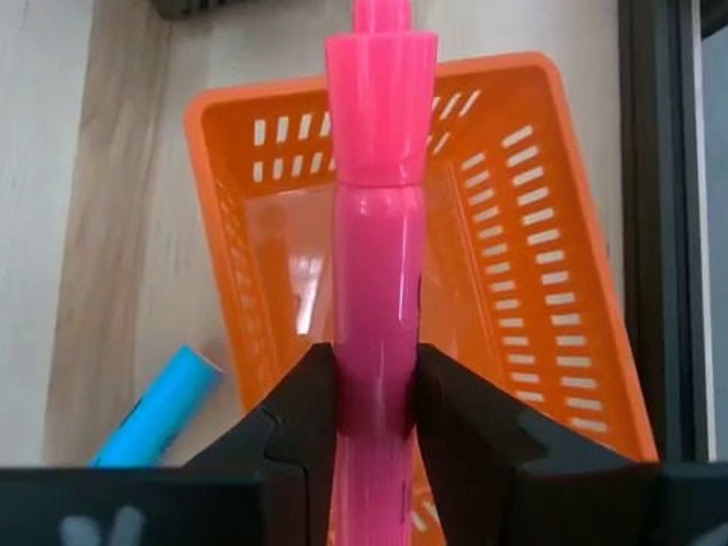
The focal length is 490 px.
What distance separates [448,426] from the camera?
81mm

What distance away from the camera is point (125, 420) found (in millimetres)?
153

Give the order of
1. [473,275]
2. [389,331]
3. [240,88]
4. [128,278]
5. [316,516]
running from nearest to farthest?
1. [316,516]
2. [389,331]
3. [240,88]
4. [128,278]
5. [473,275]

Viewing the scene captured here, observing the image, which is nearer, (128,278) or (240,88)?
(240,88)

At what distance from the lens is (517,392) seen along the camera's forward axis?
18.8 centimetres

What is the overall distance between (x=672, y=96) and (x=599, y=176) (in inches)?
1.74

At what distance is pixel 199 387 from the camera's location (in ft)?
0.51

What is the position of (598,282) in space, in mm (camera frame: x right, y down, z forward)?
(69, 3, 151)

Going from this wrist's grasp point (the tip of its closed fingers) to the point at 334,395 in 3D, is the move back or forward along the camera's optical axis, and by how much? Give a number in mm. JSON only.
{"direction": "back", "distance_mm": 20}

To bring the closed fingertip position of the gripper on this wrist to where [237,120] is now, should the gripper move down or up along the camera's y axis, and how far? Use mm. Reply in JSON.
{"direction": "up", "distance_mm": 62}

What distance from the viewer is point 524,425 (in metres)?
0.07

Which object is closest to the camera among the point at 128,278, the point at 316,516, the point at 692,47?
the point at 316,516

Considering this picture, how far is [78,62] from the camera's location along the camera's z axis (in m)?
0.17

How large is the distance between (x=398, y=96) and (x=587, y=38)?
195 mm

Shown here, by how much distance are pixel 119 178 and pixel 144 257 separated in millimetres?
30

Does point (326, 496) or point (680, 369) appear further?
point (680, 369)

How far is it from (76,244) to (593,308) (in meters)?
0.17

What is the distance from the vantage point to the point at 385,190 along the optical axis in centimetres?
8.4

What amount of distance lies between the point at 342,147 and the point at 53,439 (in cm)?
14.5

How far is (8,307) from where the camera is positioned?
156 millimetres

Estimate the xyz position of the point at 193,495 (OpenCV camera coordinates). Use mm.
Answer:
(-12, 16, 35)

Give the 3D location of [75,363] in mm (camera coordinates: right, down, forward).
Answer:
(-99, 31, 160)

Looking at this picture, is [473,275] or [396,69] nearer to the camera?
[396,69]

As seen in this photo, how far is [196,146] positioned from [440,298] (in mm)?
110

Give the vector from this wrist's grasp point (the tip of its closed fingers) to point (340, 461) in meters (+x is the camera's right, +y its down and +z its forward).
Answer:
(-0.007, 0.018, -0.013)

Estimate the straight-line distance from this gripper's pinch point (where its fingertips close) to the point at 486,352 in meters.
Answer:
0.10

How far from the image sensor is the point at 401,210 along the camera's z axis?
0.09 meters
